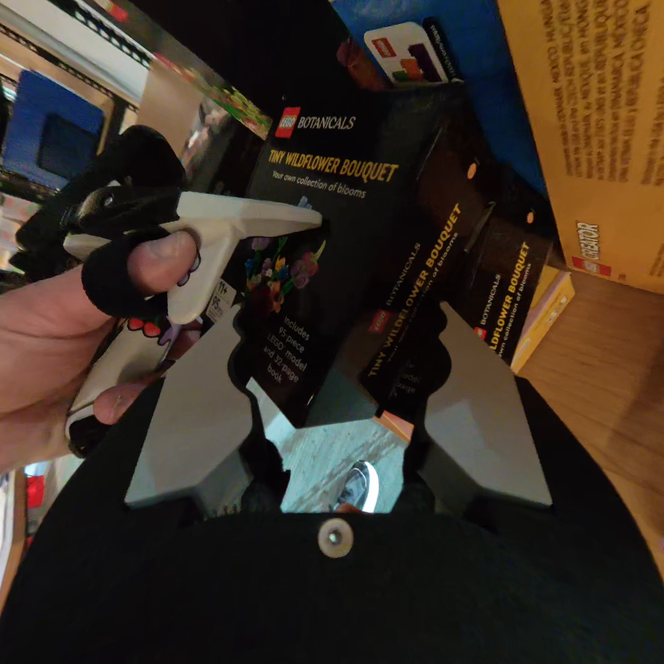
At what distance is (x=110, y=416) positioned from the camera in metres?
0.140

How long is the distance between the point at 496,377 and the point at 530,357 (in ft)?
0.501

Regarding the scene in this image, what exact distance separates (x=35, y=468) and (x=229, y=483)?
373.7 centimetres

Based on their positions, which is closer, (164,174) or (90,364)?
(90,364)

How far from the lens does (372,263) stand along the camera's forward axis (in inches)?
4.36

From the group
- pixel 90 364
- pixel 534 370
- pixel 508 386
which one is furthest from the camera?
pixel 534 370

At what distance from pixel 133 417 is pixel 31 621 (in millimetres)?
38

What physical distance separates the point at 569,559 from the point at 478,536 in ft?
0.054

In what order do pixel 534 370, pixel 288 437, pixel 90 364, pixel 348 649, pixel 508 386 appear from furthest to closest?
1. pixel 288 437
2. pixel 534 370
3. pixel 90 364
4. pixel 508 386
5. pixel 348 649

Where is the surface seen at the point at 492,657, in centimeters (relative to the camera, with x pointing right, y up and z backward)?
(2.0, -4.1, -3.8)

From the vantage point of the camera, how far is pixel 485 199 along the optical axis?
130 mm

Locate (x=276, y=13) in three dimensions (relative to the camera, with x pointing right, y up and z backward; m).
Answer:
(-0.031, 0.180, -0.169)

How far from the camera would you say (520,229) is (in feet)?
0.492

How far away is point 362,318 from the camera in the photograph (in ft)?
0.380

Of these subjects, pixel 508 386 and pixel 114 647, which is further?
pixel 508 386

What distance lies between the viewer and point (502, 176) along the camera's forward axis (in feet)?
0.432

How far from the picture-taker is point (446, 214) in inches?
4.73

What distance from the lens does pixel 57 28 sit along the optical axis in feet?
3.931

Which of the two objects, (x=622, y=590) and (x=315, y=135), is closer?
(x=622, y=590)

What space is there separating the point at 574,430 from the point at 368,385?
0.153 m

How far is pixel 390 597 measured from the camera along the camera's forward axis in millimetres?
43

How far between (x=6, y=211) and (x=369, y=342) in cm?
200.6

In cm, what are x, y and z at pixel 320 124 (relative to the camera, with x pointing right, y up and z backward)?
(-0.5, 10.0, -14.3)
